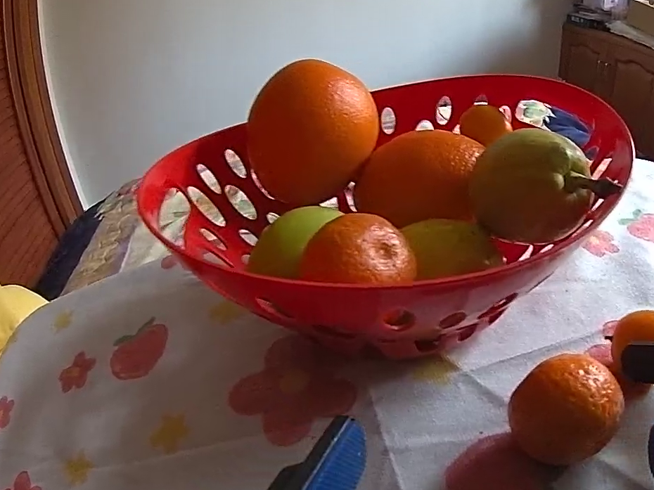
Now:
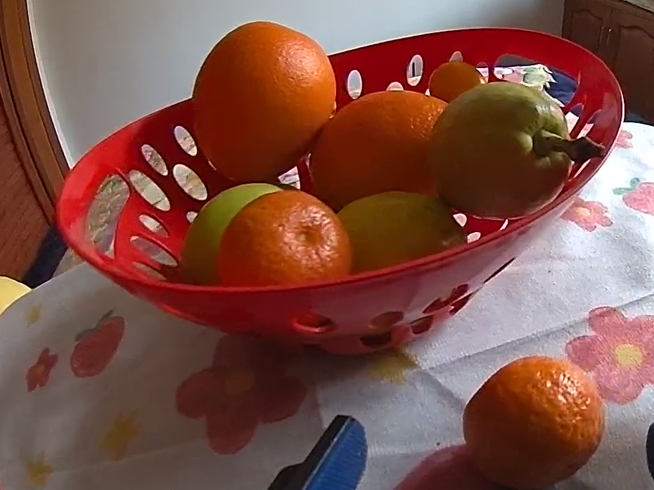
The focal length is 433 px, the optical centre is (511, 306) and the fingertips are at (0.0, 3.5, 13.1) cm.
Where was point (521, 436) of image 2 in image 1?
[559, 417]
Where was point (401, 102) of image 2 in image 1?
[442, 141]
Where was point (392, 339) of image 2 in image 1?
[439, 345]
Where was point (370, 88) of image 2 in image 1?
[405, 125]
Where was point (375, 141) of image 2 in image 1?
[420, 174]
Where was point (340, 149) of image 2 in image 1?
[388, 180]
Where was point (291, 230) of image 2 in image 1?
[373, 245]
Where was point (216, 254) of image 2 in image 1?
[298, 261]
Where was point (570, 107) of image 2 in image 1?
[586, 149]
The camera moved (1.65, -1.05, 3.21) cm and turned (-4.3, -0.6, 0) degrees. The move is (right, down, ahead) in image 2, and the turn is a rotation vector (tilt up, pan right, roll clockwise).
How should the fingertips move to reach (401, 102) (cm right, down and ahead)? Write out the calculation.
Same point in image 1: (442, 141)
Lens distortion: too large to triangulate
Depth ≈ 18.9 cm
Right of the camera ≈ -5.3 cm
Down from the camera ≈ -9.9 cm
Offset = (right, down, depth) - fingertips = (-5.3, -9.9, 18.9) - (0.0, 3.5, 13.1) = (-5.3, -13.4, 5.8) cm
Between the fingers? no
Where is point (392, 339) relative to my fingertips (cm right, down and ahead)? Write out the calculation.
Same point in image 1: (439, 345)
Lens distortion: small
With the camera's turn undone = (439, 345) rotated by (4.3, 0.6, 0) degrees = (444, 312)
Parallax in x = 444 - 392 = 52 px
Pixels from centre = 444 - 511 = -67 px
Depth = (focal length * move right - pixels from centre * move ahead) / parallax = (433 * 1.65 - (-67) * 3.21) / 52 = (714.45 - (-215.07)) / 52 = 929.52 / 52 = 17.9 cm
Right of the camera = (x - centre x) * depth / focal length = (392 - 511) * 17.9 / 433 = -4.9 cm
Down from the camera = (y - centre y) * depth / focal length = (339 - 306) * 17.9 / 433 = 1.4 cm
Offset = (right, down, depth) - fingertips = (-4.9, 1.4, 17.9) - (0.0, 3.5, 13.1) = (-4.9, -2.1, 4.8) cm
Between the fingers? no
